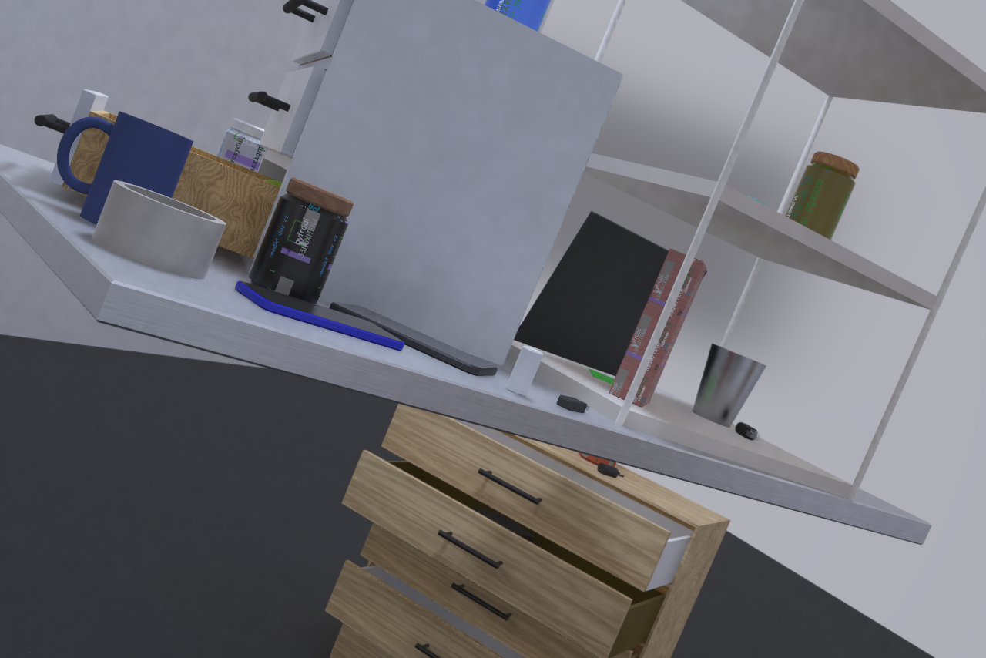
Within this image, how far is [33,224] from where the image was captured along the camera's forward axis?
34.48 inches

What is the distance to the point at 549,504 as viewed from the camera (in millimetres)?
2069

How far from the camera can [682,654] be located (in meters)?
3.53

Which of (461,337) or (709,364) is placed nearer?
(461,337)

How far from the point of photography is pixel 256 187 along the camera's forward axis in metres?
1.04

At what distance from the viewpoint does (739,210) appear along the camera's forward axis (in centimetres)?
105.0

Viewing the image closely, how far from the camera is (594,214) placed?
133.2 cm

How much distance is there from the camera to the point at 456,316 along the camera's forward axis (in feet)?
3.64

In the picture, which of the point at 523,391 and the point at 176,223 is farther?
the point at 523,391

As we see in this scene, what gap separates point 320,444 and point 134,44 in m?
1.70

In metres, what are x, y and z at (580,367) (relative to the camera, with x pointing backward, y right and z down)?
(-1.313, 0.108, 0.048)

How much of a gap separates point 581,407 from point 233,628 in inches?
64.73

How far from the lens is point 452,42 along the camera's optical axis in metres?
1.05

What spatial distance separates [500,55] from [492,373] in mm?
322

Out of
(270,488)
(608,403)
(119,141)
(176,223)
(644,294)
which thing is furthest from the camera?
(270,488)

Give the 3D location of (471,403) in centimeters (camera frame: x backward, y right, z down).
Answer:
(-88.9, -1.8, 6.2)

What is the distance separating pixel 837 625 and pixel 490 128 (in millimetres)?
4438

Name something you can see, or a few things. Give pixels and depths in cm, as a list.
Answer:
- jar [301, 241]: 92.5 cm
